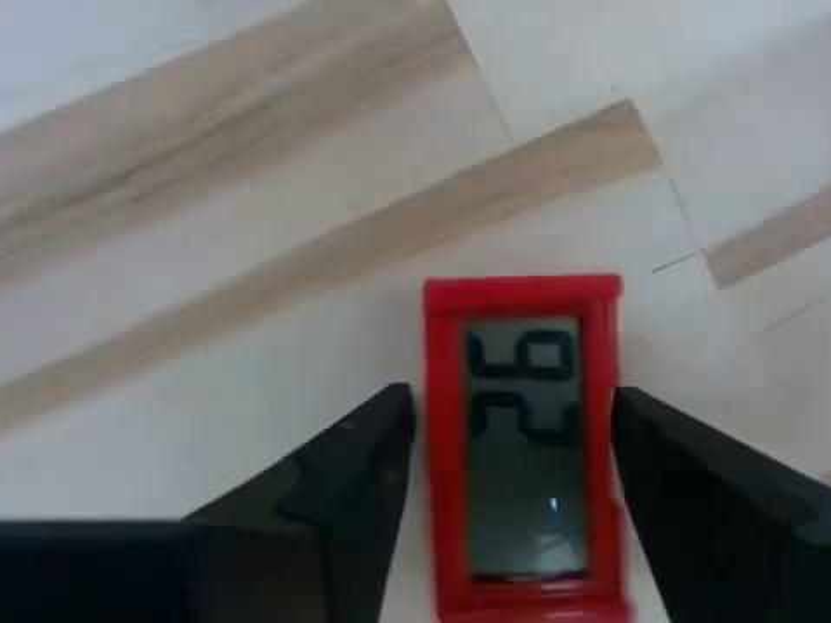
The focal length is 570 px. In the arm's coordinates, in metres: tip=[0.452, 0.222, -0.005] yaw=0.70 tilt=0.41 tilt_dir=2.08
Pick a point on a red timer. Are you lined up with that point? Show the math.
Red timer: pixel (521, 330)
Spot straight below the gripper: (513, 411)
Gap right in the image ≈ 0.001 m
Gap up in the image ≈ 0.016 m
Image right, in the arm's axes = (cos(yaw), sin(yaw)) = (cos(0.70), sin(0.70)) = (0.765, 0.644)
Image up, in the arm's axes = (-sin(yaw), cos(yaw)) = (-0.644, 0.765)
Move = gap right · image right + gap up · image up = 0.001 · (0.765, 0.644) + 0.016 · (-0.644, 0.765) = (-0.010, 0.013) m
Goal = tip + move = (0.452, 0.222) + (-0.010, 0.013) = (0.442, 0.235) m
Length of the move = √((-0.010)² + 0.013²) = 0.016 m
Lined up (within 0.02 m)? 0.016 < 0.02, so yes
